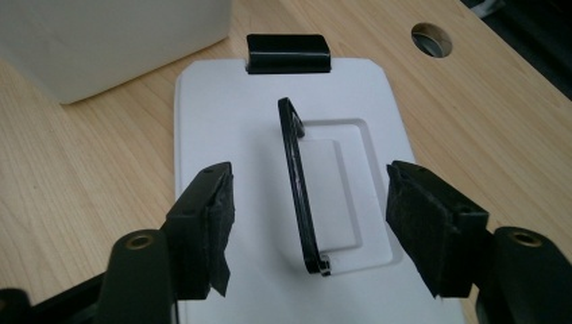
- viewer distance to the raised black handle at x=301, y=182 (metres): 0.160
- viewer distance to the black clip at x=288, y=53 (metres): 0.230
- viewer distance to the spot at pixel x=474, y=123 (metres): 0.289
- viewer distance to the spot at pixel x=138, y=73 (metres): 0.235
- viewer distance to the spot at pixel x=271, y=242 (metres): 0.187
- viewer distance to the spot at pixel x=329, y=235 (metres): 0.198
